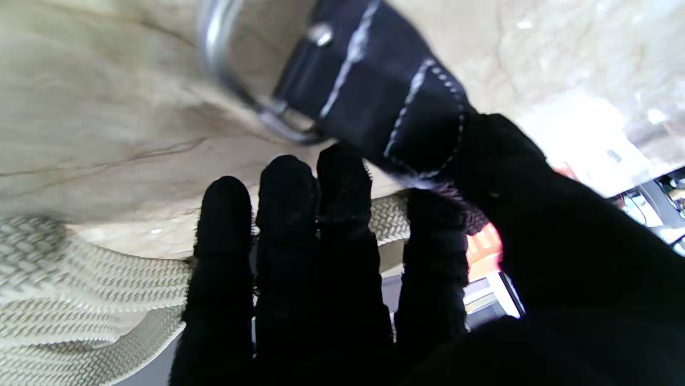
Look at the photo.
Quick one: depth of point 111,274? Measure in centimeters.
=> 14.3 cm.
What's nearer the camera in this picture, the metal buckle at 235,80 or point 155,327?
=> The metal buckle at 235,80.
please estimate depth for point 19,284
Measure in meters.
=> 0.097 m.
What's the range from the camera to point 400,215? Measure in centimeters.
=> 21.0 cm.
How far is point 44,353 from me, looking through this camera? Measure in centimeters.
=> 19.8 cm.
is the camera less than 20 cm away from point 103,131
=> Yep.
